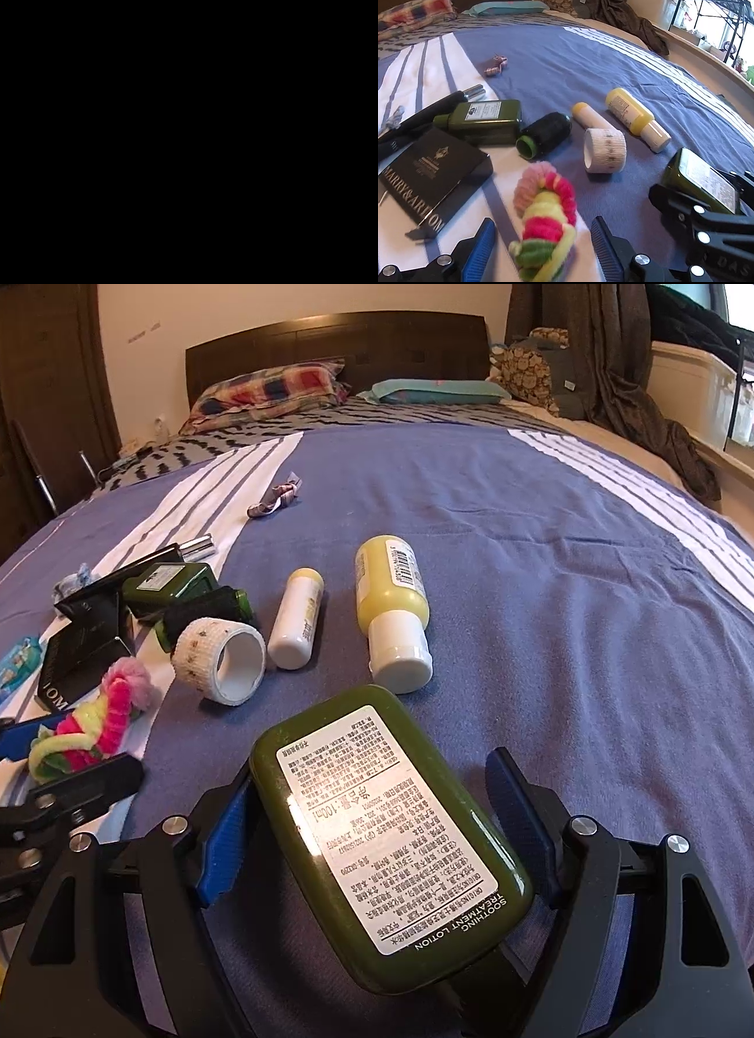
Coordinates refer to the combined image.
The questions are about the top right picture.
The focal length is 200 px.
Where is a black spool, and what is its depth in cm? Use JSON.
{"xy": [544, 134], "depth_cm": 15.5}
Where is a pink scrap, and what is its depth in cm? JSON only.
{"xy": [496, 66], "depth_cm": 27.4}
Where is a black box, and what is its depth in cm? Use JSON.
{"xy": [434, 176], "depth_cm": 12.2}
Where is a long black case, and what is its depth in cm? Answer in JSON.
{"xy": [425, 121], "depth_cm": 16.4}
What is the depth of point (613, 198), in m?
0.140
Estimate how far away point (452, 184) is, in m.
0.120
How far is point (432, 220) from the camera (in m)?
0.106
